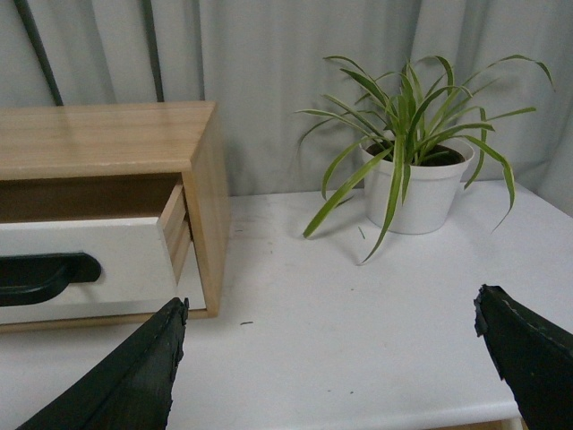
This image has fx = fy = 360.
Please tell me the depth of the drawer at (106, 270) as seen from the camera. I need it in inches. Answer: 11.4 in.
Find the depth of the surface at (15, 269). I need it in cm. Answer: 27.2 cm.
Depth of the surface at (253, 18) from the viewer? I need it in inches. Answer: 21.7 in.
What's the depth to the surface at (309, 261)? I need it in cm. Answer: 55.4 cm.
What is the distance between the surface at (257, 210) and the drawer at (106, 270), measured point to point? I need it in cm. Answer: 41.9 cm.
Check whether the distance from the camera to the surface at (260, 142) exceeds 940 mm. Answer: No.
